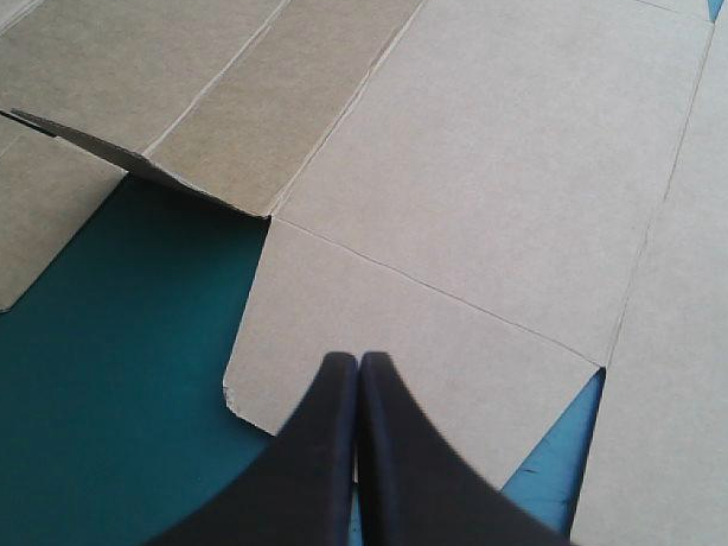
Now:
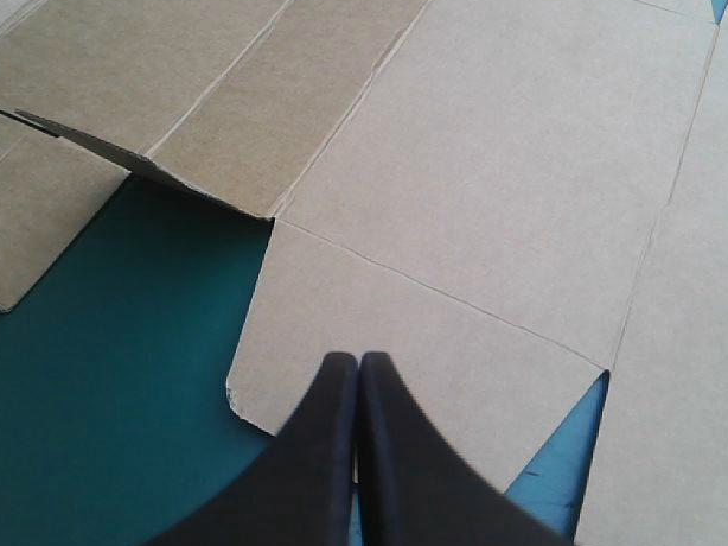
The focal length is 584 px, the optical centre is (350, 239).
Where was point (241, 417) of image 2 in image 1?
[238, 415]
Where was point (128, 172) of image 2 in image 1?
[125, 172]
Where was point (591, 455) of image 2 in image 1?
[587, 451]
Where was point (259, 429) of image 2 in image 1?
[257, 427]
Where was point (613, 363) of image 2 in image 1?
[609, 360]
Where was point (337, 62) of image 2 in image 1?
[334, 60]
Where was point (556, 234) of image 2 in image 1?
[552, 232]
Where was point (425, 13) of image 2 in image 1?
[421, 11]
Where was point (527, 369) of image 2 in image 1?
[523, 367]
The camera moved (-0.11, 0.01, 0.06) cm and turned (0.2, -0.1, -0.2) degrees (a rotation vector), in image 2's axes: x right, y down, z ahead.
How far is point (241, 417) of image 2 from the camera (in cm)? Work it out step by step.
Same point in image 1: (238, 415)
Lens distortion: small
Without the rotation = (238, 415) rotated by (-0.2, 0.1, 0.2) degrees = (238, 417)
Disparity in x = 238 − 241 = -3 px, too small to triangulate
Depth by eye ≈ 26.9 cm
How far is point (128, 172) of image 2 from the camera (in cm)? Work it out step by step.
Same point in image 1: (125, 172)
Lens distortion: small
Without the rotation = (125, 172) rotated by (-0.2, 0.1, 0.2) degrees = (126, 173)
Disparity in x = 126 − 128 = -2 px, too small to triangulate
Depth by eye ≈ 34.8 cm
